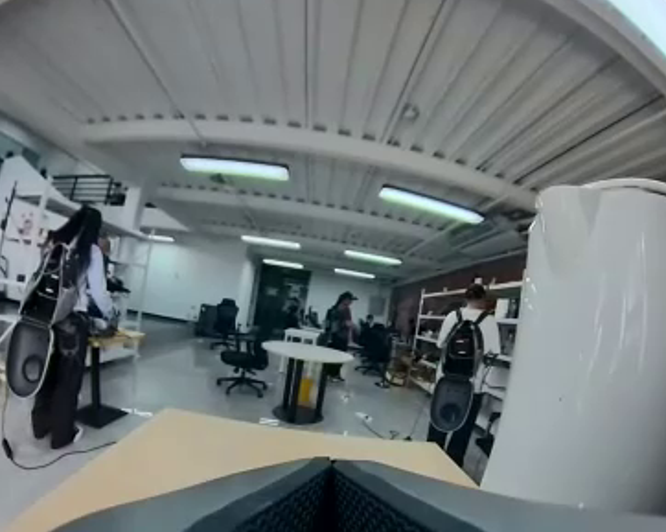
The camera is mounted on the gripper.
Next: depth of the spot at pixel (212, 92) minus depth of the spot at pixel (192, 416). In cm, please. Answer in a sentence.
The distance from the camera to the spot at pixel (212, 92) minus the distance to the spot at pixel (192, 416) comes out to 149 cm.
More than 100 cm between the camera and the spot at pixel (210, 402)? Yes or no?
Yes
Which of the spot at pixel (370, 286) and the spot at pixel (306, 85) is at the front, depth-wise? Answer in a sentence.
Between the spot at pixel (306, 85) and the spot at pixel (370, 286), the nearer to the camera turns out to be the spot at pixel (306, 85).
Can you tell me whether the spot at pixel (396, 208) or the spot at pixel (313, 277) is closer to the camera? Answer in a sentence.
Measured from the camera, the closer of the spot at pixel (396, 208) and the spot at pixel (313, 277) is the spot at pixel (396, 208).
In the actual world, the spot at pixel (313, 277) is how far from the spot at pixel (212, 92) in cm? Answer in a sentence.
The direct distance between the spot at pixel (313, 277) and the spot at pixel (212, 92) works out to 393 cm.
Please determine how far apart the spot at pixel (306, 85) and the spot at pixel (210, 402) are. In cm, please. Reply in plain English.
Straight-line distance, the spot at pixel (306, 85) to the spot at pixel (210, 402): 312 cm.
How far do you reckon the spot at pixel (370, 286) is from the spot at pixel (396, 208) in cm? Answer in a sentence.
The distance separating the spot at pixel (370, 286) and the spot at pixel (396, 208) is roughly 199 cm.
